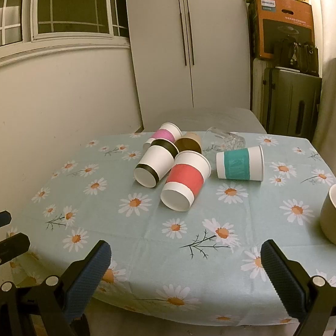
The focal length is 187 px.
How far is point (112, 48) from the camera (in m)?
1.045
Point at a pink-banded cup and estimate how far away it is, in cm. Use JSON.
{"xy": [164, 133], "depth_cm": 45.6}
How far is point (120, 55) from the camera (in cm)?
117.3
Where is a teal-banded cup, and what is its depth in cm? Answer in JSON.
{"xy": [240, 167], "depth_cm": 33.9}
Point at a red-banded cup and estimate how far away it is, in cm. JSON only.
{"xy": [184, 181], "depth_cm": 30.0}
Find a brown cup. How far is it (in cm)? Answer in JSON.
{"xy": [189, 143], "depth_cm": 40.6}
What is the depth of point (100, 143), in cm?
61.6
